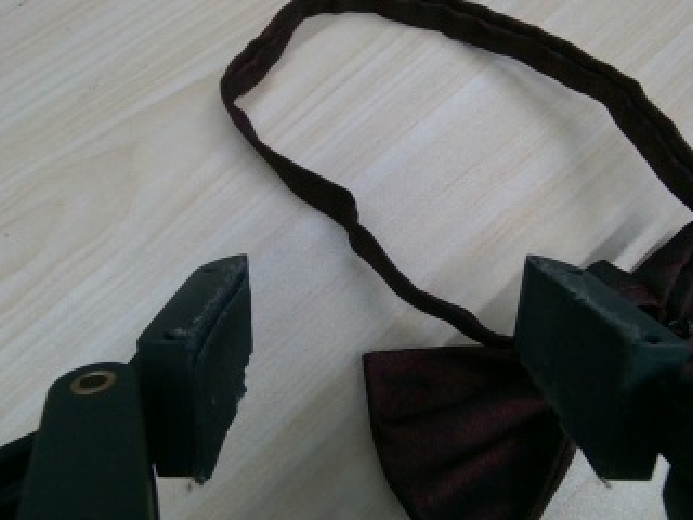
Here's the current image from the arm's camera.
### Which of the bow @ column 471, row 432 or the surface at column 429, row 261 is the shorter distance from the camera?
the bow @ column 471, row 432

### Which is the closer of the two, the surface at column 371, row 172 or the surface at column 678, row 267?
the surface at column 678, row 267

### If you stretched a string from the bow @ column 471, row 432 straight to the surface at column 501, row 440, how long would it be? Report lengths in centimetres.
0.9 centimetres

### What's the length of the vector from the surface at column 35, row 100 to the surface at column 429, row 261? Report lengths in centimetres.
15.5 centimetres

### What's the z-distance of the surface at column 276, row 139 from the camera? Report lengths in centimetres.
16.3 centimetres

### From the camera, how far is the surface at column 501, row 440? Report lengths in centimetres.
11.7 centimetres

